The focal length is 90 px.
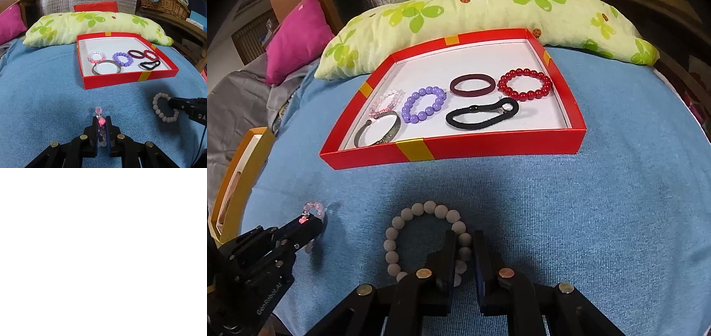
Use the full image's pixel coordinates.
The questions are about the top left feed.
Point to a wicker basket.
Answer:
(162,2)

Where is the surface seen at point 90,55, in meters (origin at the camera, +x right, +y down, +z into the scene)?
(-0.036, -0.079, 0.250)

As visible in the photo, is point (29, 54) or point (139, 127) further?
point (29, 54)

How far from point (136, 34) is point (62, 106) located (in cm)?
42.1

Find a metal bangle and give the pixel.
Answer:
[106, 67]

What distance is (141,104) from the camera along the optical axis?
15.3cm

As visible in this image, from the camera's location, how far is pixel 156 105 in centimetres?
14.6

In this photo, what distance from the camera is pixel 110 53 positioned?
26.9 centimetres

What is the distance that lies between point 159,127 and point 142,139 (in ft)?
0.128

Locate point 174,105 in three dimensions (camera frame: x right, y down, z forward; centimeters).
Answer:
(13.9, 3.7, 14.1)

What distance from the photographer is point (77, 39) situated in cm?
30.5

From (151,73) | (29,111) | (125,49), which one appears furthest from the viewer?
(125,49)

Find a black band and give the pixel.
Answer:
(149, 65)

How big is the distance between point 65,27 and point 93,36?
121 mm

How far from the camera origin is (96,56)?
10.10 inches

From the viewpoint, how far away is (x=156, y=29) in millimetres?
391

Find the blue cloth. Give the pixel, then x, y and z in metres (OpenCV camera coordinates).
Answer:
(39, 89), at (-0.140, 0.008, 0.169)

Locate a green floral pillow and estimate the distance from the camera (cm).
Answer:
(84,27), 32.7 cm

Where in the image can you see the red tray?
(129, 79)

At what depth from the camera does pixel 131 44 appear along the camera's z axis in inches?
13.10

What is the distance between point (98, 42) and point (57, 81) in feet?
0.703

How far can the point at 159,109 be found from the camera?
147 mm

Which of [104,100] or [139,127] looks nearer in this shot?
[139,127]
